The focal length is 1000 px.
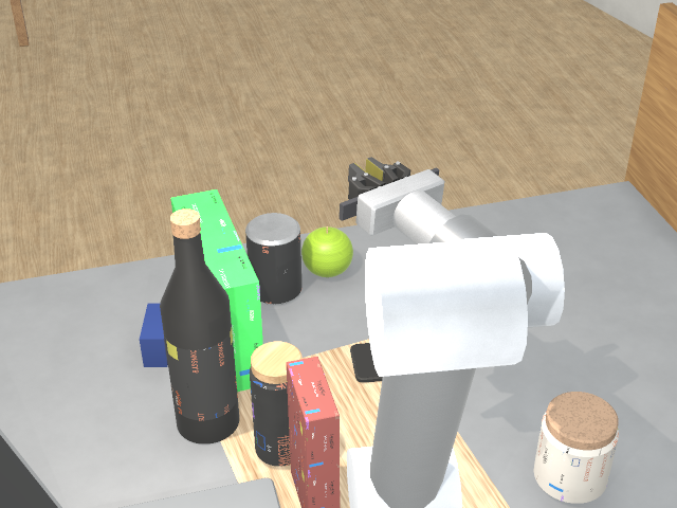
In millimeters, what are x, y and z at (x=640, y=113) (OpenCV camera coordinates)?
(479, -222, 1582)

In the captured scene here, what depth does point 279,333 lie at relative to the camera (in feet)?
4.431

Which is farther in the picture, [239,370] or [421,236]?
[239,370]

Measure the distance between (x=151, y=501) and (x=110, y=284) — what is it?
0.416 m

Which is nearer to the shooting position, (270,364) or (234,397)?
(270,364)

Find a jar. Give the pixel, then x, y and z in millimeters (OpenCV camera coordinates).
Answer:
(271, 401), at (-73, 161, 1094)

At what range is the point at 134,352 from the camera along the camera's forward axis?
1.321 meters

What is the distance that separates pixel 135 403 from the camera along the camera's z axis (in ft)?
4.093

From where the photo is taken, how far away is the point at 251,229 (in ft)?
4.444

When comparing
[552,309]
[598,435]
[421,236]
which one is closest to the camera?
[552,309]

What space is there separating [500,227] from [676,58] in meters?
0.356

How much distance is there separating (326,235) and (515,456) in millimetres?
421

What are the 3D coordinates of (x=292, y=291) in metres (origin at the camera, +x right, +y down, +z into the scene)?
(-0.064, 0.052, 1.392)

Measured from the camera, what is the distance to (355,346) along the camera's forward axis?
1315 mm

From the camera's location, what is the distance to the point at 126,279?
1.444 meters

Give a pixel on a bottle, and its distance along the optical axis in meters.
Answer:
[198,340], 1.094 meters

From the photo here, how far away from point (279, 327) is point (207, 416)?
0.227 m

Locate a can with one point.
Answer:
(275, 256)

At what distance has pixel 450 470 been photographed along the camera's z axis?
2.941ft

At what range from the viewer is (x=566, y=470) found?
1086 millimetres

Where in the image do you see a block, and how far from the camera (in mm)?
(152,338), 1273 mm
